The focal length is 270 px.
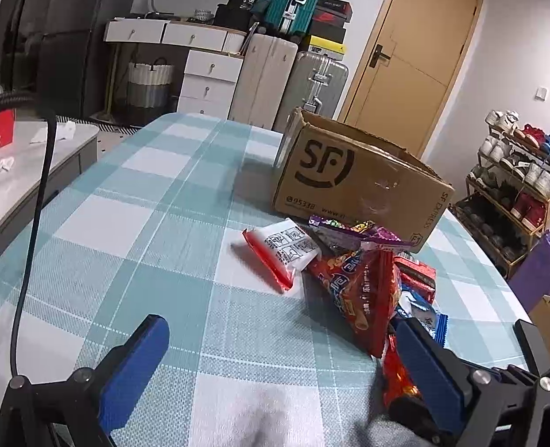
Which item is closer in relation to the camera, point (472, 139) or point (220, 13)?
point (220, 13)

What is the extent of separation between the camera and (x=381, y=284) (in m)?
0.174

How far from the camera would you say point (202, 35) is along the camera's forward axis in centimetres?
134.6

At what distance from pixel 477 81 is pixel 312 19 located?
5.356 feet

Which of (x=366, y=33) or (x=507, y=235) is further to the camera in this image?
(x=366, y=33)

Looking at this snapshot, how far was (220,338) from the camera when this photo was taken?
0.165 meters

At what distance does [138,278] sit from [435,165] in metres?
2.741

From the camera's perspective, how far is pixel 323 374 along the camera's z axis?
0.532ft

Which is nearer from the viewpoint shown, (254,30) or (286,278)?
(286,278)

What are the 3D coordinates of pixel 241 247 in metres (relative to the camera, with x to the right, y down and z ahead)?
(-0.031, 0.022, 0.248)

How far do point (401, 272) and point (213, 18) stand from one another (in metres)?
1.899

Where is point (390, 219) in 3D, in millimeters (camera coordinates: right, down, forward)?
(135, -6, 301)

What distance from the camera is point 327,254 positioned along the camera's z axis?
257 mm

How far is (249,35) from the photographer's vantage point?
1405 millimetres

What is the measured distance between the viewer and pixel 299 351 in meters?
0.173

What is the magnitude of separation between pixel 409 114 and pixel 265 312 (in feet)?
8.465

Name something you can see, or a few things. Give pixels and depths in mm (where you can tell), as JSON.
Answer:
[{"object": "cardboard SF box", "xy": [355, 178], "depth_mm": 280}, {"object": "shoe rack", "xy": [520, 182]}, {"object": "cable", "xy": [31, 244]}, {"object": "crisp bag", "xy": [361, 293], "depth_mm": 177}, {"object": "red-and-white packet", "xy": [285, 248], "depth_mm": 227}]

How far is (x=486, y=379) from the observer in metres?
0.053
